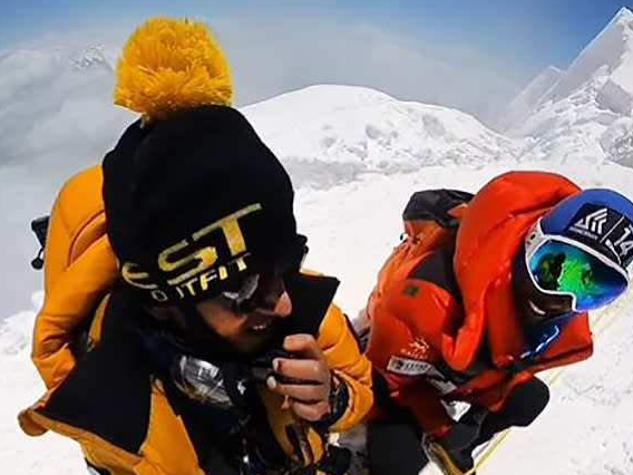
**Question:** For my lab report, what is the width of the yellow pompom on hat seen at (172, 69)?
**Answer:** 0.13 meters.

